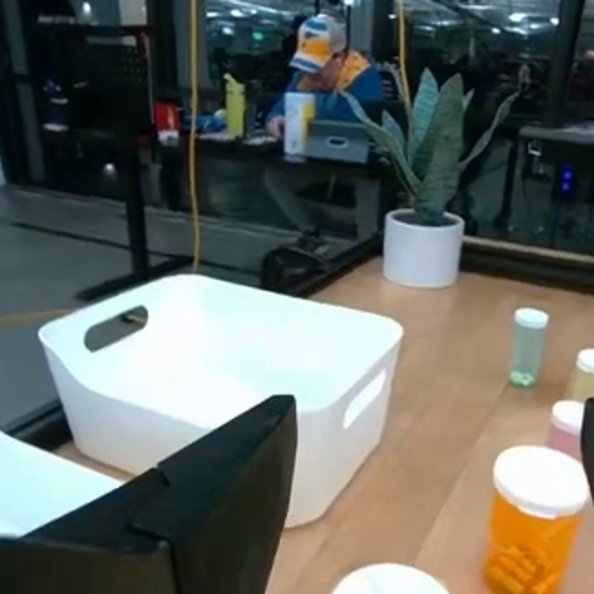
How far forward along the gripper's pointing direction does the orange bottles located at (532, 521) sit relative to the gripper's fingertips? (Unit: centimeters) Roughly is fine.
around 12 cm
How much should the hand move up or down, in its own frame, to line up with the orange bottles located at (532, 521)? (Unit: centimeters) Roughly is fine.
down: 12 cm
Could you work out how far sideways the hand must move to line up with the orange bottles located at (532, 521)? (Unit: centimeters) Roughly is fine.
right: 5 cm
